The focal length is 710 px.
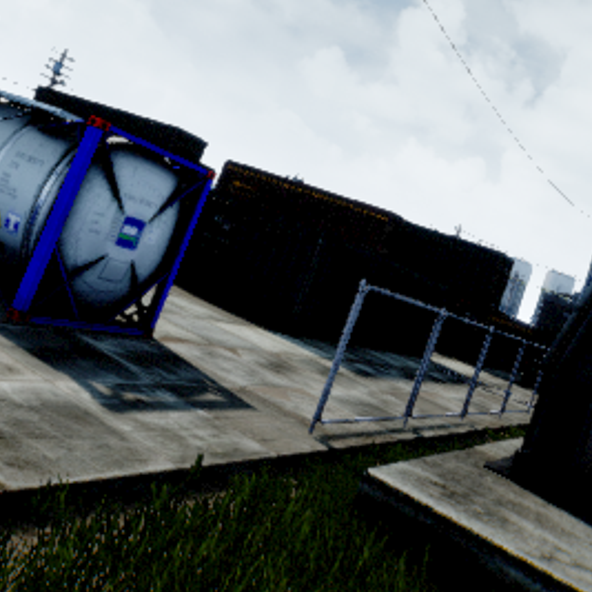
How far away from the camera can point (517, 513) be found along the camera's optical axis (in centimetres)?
830

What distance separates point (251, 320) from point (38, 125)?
10.2 meters

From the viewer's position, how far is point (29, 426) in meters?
6.65

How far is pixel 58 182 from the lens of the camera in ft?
33.3

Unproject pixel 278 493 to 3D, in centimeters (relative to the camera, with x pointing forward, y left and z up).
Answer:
(747, 18, -182)

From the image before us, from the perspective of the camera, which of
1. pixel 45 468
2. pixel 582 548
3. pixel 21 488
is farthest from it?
pixel 582 548

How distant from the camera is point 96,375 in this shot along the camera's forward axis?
9009 mm

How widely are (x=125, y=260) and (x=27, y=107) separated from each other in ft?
10.8

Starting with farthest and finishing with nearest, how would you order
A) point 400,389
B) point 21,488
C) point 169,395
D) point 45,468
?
point 400,389 → point 169,395 → point 45,468 → point 21,488

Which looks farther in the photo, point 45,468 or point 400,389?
point 400,389

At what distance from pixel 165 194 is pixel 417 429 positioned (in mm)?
6386

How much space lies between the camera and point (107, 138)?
1017 cm

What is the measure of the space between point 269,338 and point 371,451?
23.8 feet

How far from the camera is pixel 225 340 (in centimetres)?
1523

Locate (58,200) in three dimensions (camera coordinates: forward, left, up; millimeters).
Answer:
(10015, 3380, 1411)

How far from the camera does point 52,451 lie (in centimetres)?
633

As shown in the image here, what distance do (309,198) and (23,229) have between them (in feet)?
105

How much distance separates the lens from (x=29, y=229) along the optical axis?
33.6 ft

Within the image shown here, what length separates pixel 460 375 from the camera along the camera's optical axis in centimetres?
2810

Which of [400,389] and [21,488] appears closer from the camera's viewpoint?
[21,488]

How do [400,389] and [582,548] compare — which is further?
[400,389]

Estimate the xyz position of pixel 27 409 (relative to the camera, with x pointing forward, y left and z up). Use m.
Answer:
(7.04, 2.53, -0.98)

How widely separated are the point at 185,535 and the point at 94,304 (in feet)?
21.4
